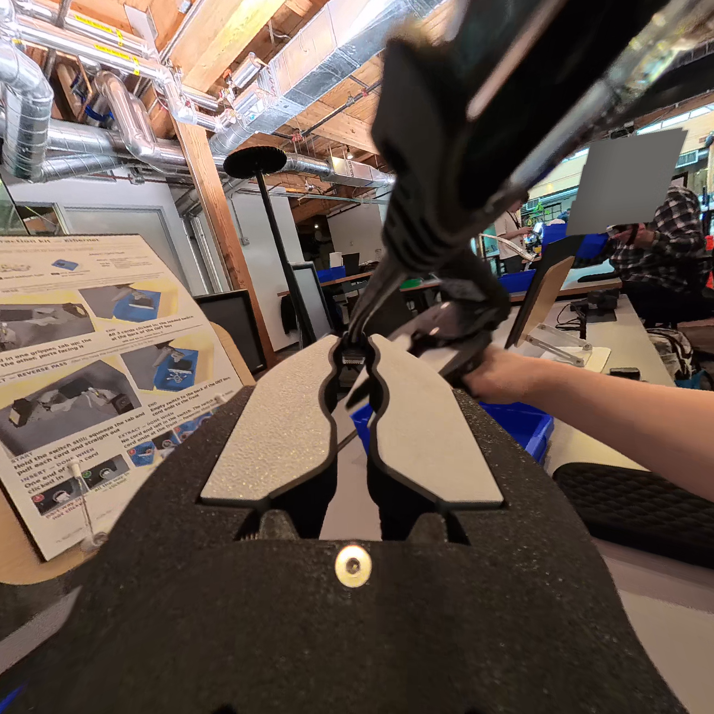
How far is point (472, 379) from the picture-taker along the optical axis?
27.5 centimetres

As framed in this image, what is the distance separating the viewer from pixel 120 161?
2.94 meters

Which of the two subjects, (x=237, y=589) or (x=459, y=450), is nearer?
(x=237, y=589)

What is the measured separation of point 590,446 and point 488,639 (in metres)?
0.60

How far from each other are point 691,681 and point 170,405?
59.5 cm

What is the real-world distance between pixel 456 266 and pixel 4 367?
0.50 m

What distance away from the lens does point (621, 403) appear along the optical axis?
11.20 inches

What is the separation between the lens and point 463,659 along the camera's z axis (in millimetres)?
40

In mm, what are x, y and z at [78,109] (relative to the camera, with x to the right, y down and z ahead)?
(-2554, -2265, 2745)

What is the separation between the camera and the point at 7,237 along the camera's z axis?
1.411 ft

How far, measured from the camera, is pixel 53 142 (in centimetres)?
240.7

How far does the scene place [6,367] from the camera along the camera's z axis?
34.0 cm

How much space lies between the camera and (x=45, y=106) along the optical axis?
1956 mm

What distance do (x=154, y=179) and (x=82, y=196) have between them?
2.559ft

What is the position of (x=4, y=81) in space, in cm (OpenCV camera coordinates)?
(-206.8, -161.7, 175.7)

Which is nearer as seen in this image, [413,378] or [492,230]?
[413,378]

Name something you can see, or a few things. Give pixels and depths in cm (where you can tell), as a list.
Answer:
- propped instruction sheet [100, 347]: 40.5 cm
- ethernet plug [352, 360]

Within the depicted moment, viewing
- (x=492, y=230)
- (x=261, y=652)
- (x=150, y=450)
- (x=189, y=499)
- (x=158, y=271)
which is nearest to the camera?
(x=261, y=652)
